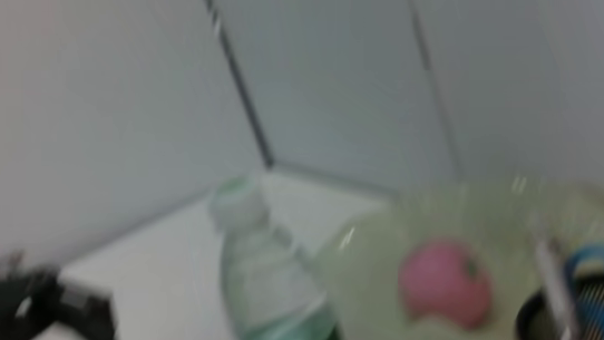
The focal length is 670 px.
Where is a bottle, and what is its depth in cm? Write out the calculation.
Position in the image: (278, 314)
Edge pixels: (228, 315), (313, 277)
Apparent size = sqrt((313 - 228)^2 + (315 - 277)^2) = 93 px
True size: about 5.2 cm
Depth = focal length * true size / apparent size = 670 * 5.2 / 93 = 37.5 cm
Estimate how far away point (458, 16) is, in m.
0.532
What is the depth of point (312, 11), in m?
0.711
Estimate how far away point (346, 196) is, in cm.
78.7
